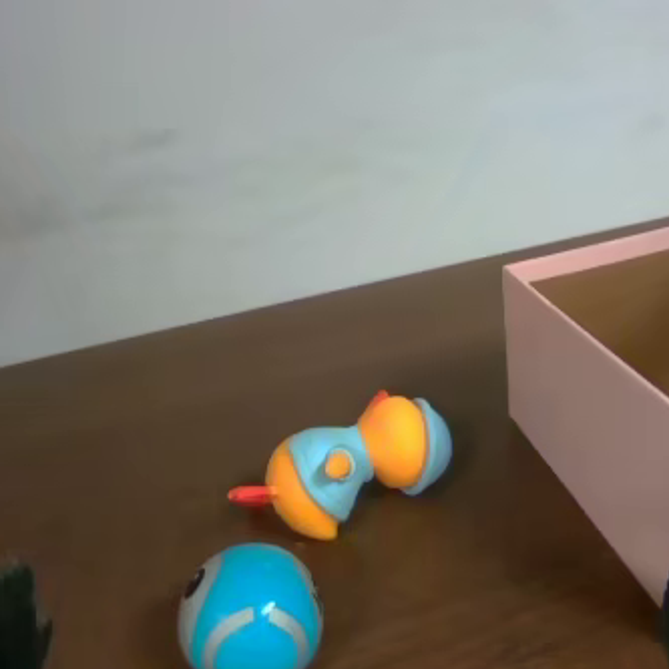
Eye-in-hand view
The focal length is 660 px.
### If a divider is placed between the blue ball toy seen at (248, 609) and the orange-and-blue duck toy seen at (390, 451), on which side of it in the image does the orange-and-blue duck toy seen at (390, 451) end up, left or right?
right

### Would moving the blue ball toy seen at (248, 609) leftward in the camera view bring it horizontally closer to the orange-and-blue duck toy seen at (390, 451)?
no

